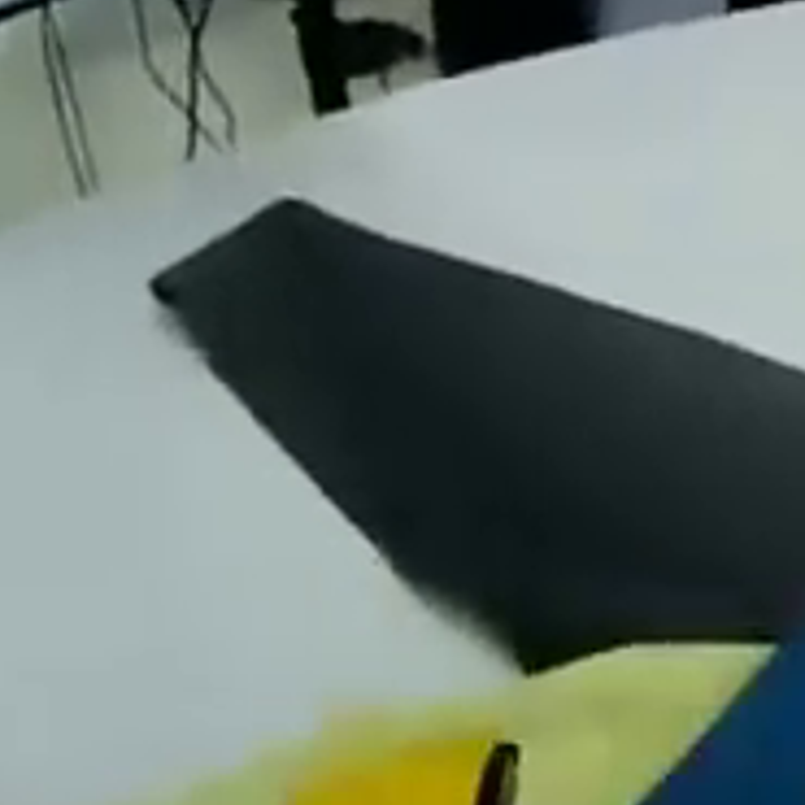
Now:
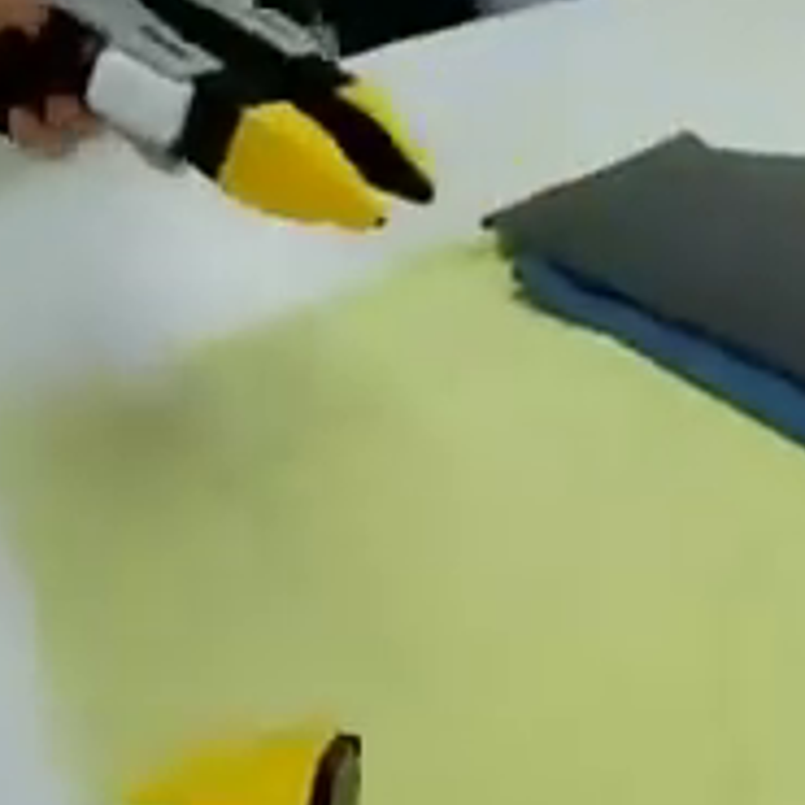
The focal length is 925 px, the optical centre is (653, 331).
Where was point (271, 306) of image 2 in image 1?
[122, 755]
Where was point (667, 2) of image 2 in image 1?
out of view
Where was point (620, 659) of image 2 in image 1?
out of view
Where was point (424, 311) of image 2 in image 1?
out of view
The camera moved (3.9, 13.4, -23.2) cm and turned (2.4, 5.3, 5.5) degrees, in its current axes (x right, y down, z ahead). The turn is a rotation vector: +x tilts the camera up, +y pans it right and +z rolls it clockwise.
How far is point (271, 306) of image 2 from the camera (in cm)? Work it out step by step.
Match in image 1: (122, 755)
Lens distortion: too large to triangulate
Depth ≈ 39.4 cm
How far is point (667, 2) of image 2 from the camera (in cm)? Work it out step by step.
Match in image 1: out of view, so can't triangulate
Depth ≈ 83.8 cm
